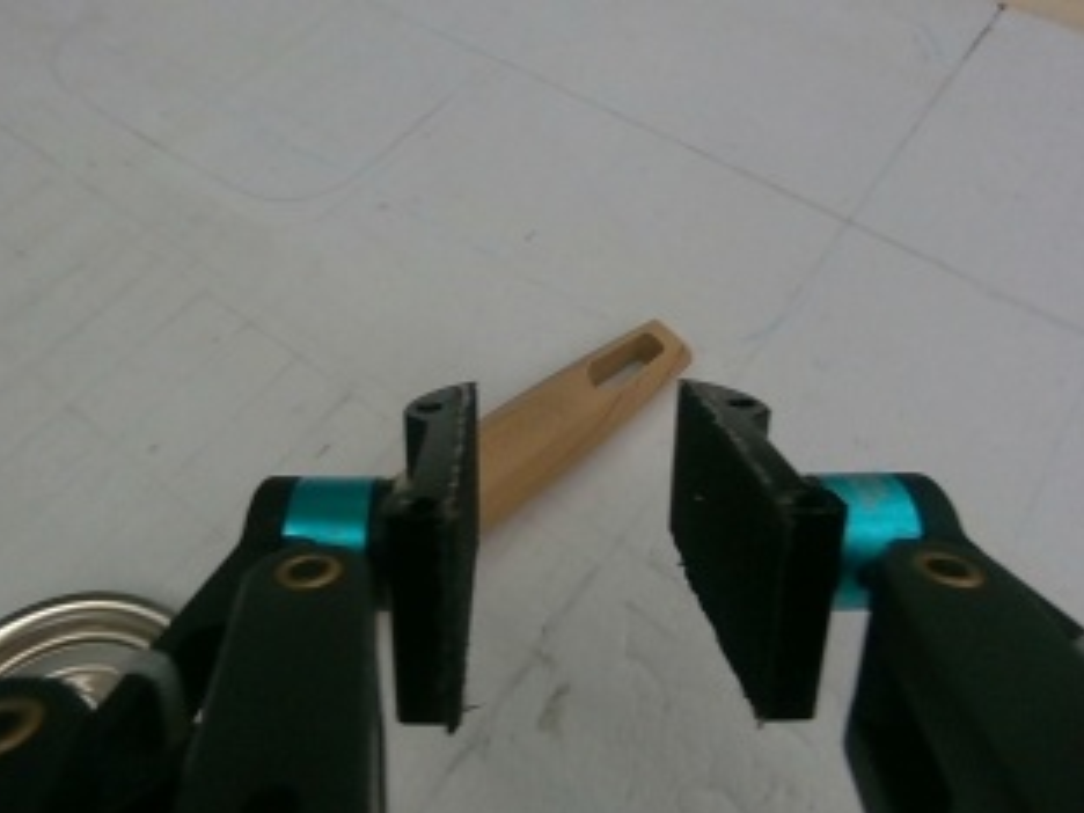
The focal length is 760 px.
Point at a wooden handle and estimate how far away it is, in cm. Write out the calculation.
Location: (547, 425)
Endpoints: (541, 382), (592, 447)
Size in pixels = √((592 - 541)² + (447 - 382)²) = 83 px
Physical size ≈ 2.0 cm
Distance = focal length · physical size / size in pixels = 760 · 2.0 / 83 = 18.3 cm
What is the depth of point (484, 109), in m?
0.251
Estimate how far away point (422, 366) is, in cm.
20.1
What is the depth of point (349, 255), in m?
0.221
